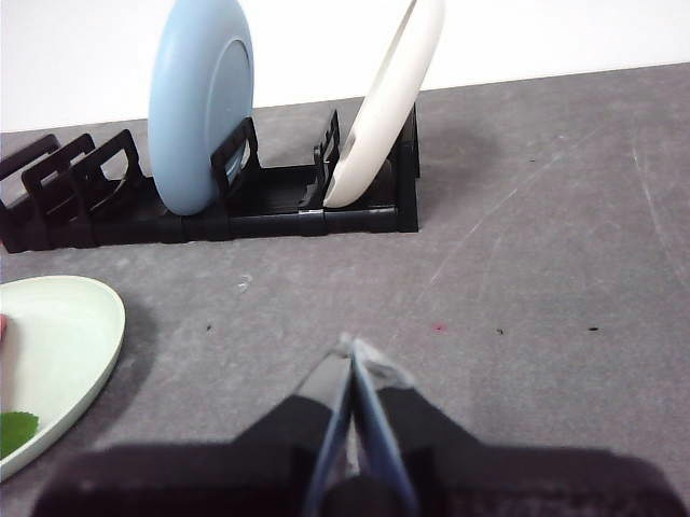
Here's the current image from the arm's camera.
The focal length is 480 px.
What depth does the camera see point (x=98, y=98) at?

79.8 centimetres

How far back from the lens is point (x=656, y=325)?

28.4 centimetres

Determine whether point (x=609, y=400) is positioned at a distance of less than 30 centimetres from the camera. Answer yes or no.

yes

Compare the depth of point (x=644, y=446) and point (x=137, y=229); which is closer to the camera?

point (x=644, y=446)

Point (x=148, y=385) vs point (x=169, y=308), which is nearer the lens?

point (x=148, y=385)

how far point (x=98, y=98) from point (x=656, y=325)

83.9 centimetres

